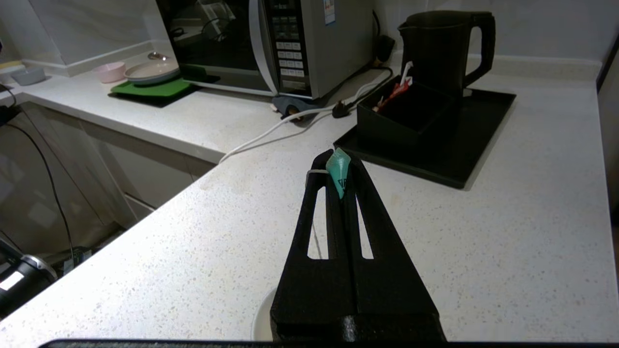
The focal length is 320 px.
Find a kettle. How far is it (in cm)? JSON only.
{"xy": [435, 30], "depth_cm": 57.2}
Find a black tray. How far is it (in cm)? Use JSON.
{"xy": [443, 157], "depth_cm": 54.0}
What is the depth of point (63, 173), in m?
1.438
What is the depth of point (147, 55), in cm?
146.3
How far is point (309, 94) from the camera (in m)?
0.735
